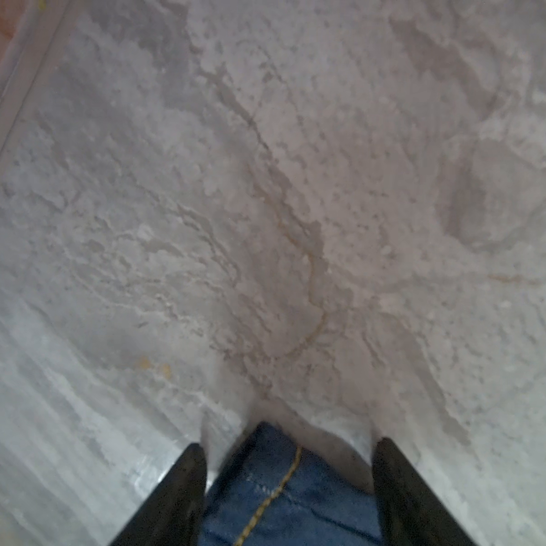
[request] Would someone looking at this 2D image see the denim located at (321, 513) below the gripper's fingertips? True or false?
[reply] True.
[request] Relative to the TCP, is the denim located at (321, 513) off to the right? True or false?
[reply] True.
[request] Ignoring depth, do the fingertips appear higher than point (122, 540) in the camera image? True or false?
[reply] True.
